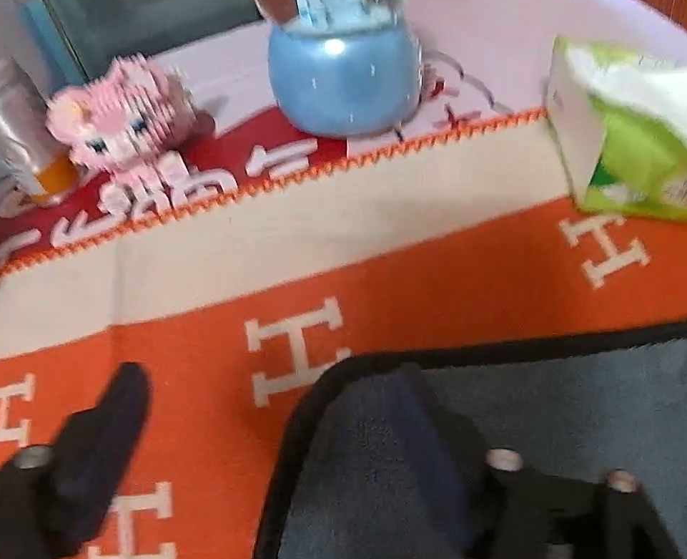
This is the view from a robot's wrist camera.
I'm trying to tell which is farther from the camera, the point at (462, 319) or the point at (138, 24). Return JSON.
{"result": "point at (138, 24)"}
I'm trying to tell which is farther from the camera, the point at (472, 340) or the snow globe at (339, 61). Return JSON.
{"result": "snow globe at (339, 61)"}
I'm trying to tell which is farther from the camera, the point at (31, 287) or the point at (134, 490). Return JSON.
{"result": "point at (31, 287)"}
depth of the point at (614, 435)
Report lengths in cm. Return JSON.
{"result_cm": 15.1}
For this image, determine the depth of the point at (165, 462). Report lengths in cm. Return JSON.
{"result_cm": 17.2}
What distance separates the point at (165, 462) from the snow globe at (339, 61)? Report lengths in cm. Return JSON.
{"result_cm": 22.7}
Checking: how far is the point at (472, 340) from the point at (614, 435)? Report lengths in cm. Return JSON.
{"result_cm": 8.0}
